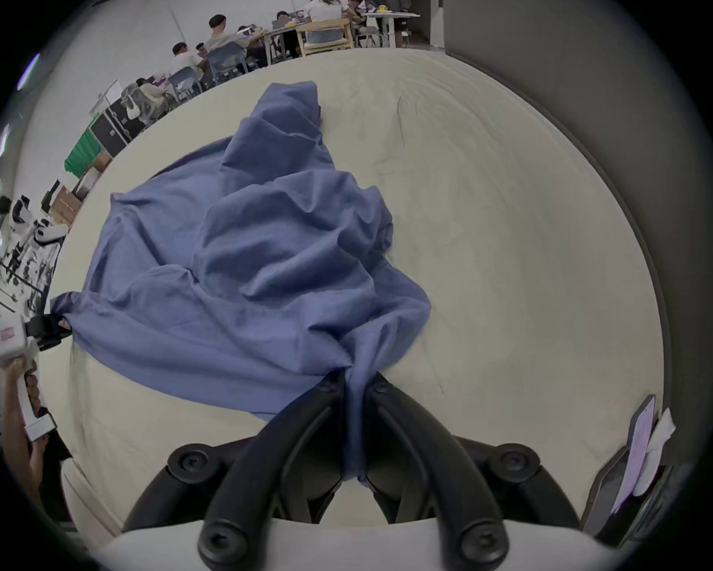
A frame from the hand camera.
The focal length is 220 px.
I'm wondering how far the point at (223, 142) is from the point at (421, 175). Answer in cm. Answer in JSON.
Answer:
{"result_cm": 23.5}
Can you tell me which is farther away, the point at (333, 397) or the point at (223, 142)? Answer in JSON.
Answer:
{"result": "point at (223, 142)"}
How far is the point at (446, 326) located from the point at (263, 168) in cm? Answer in JSON.
Answer:
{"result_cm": 18.7}
what is the distance from camera to the point at (421, 175) minus the distance to the point at (235, 181)
Answer in cm. Answer in JSON.
Answer:
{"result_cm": 4.5}
Say the depth of the point at (241, 402). Answer in cm. Answer in JSON.
Answer:
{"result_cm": 10.5}
Tell me how far into the scene the point at (446, 326) sits, measured from the camera. Answer in cm. Answer in JSON.
Answer:
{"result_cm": 14.0}
